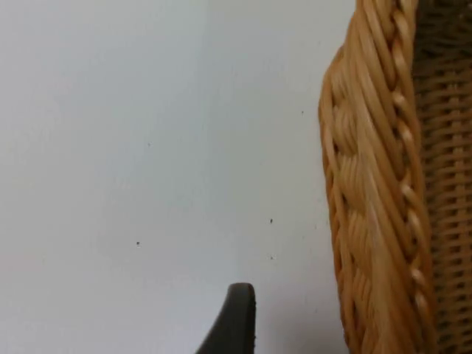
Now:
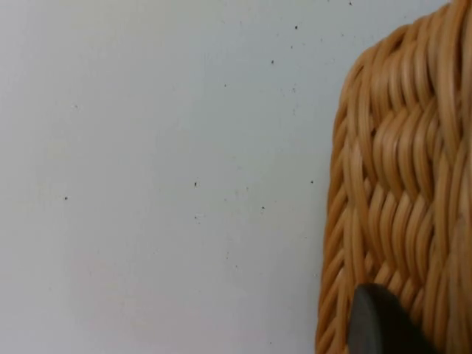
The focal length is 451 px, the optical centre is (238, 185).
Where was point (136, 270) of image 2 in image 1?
hidden
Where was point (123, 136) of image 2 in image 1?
[218, 171]
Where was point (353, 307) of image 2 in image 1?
on the gripper
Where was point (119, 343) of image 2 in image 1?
out of view
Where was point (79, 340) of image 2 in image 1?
out of view
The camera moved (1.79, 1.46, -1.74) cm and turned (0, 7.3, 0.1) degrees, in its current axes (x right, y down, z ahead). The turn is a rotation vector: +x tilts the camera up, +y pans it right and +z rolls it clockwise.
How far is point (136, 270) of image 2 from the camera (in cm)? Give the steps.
Match in image 1: hidden, so can't triangulate
Depth by eye: about 18.7 cm
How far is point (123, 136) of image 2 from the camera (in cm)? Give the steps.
Match in image 1: (218, 171)
Lens distortion: small
Corrected for the turn = (218, 171) rotated by (0, -7.3, -0.1) degrees = (160, 171)
Parallax in x = 160 - 123 = 37 px
Pixels from centre = 160 - 238 = -78 px
Depth = (focal length * move right - pixels from centre * move ahead) / parallax = (451 * 1.79 - (-78) * (-1.74)) / 37 = (807.29 - 135.72) / 37 = 671.57 / 37 = 18.2 cm
